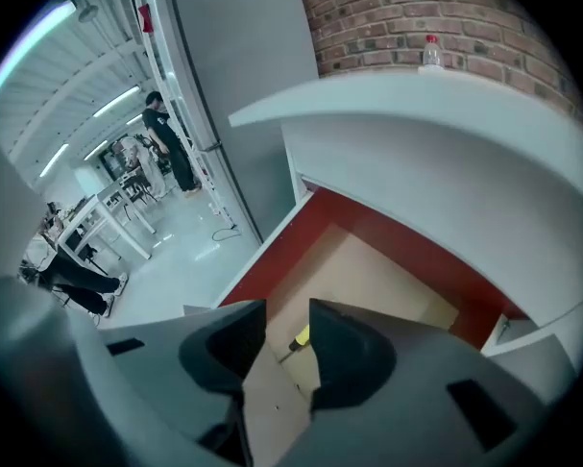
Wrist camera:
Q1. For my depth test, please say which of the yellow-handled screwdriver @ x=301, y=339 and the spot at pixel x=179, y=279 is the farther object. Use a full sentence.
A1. Measured from the camera, the farther of the yellow-handled screwdriver @ x=301, y=339 and the spot at pixel x=179, y=279 is the spot at pixel x=179, y=279.

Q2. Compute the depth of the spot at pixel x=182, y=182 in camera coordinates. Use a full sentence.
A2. The estimated depth of the spot at pixel x=182, y=182 from the camera is 176.5 cm.

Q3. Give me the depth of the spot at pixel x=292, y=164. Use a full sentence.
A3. From the lens, the spot at pixel x=292, y=164 is about 20.2 cm away.

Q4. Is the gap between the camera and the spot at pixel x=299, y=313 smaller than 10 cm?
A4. no

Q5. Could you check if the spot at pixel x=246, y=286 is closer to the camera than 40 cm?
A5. yes

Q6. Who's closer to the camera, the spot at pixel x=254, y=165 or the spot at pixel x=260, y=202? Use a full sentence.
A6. The spot at pixel x=254, y=165 and the spot at pixel x=260, y=202 differ in depth, and the closer of them is the spot at pixel x=254, y=165.

